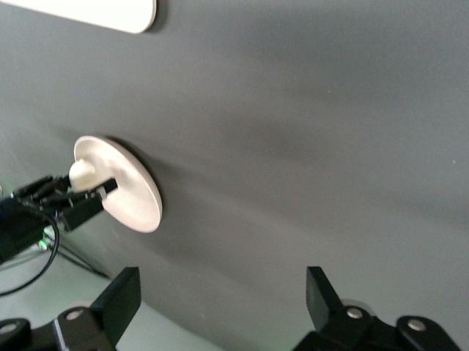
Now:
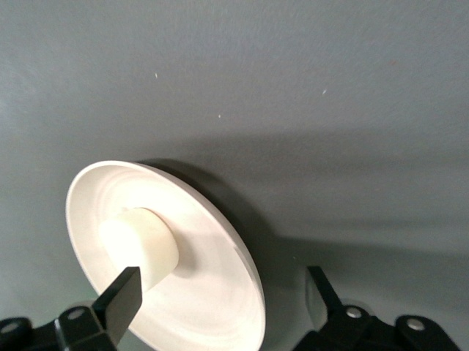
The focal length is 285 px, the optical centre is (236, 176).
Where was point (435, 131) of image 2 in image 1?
[212, 172]
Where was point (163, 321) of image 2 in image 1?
[122, 207]
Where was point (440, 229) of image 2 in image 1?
[216, 200]
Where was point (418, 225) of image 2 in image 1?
[210, 197]
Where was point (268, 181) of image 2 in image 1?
[165, 167]
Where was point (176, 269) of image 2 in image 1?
[129, 187]
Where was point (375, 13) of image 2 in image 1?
[195, 132]
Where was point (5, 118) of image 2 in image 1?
[37, 87]
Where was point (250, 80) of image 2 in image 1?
[159, 132]
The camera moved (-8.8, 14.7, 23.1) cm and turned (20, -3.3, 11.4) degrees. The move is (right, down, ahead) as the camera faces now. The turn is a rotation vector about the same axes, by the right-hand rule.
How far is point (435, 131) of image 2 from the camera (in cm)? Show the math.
Match in image 1: (212, 172)
Lens distortion: small
With the camera's turn undone = (212, 172) rotated by (-20, 3.3, -11.4) degrees = (238, 278)
Disparity in x = 238 - 435 = -197 px
Pixels from centre = 238 - 236 = 2 px
Depth = (focal length · move right - pixels from centre · move ahead) / disparity = (285 · (-8.8) - 2 · 23.1) / (-197) = (-2508 - 46.2) / (-197) = -2554.2 / (-197) = 13.0 cm
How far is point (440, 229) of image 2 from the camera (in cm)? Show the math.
Match in image 1: (216, 200)
Lens distortion: small
With the camera's turn undone = (216, 200) rotated by (-20, 3.3, -11.4) degrees = (248, 309)
Disparity in x = 248 - 440 = -192 px
Pixels from centre = 248 - 236 = 12 px
Depth = (focal length · move right - pixels from centre · move ahead) / disparity = (285 · (-8.8) - 12 · 23.1) / (-192) = (-2508 - 277.2) / (-192) = -2785.2 / (-192) = 14.5 cm
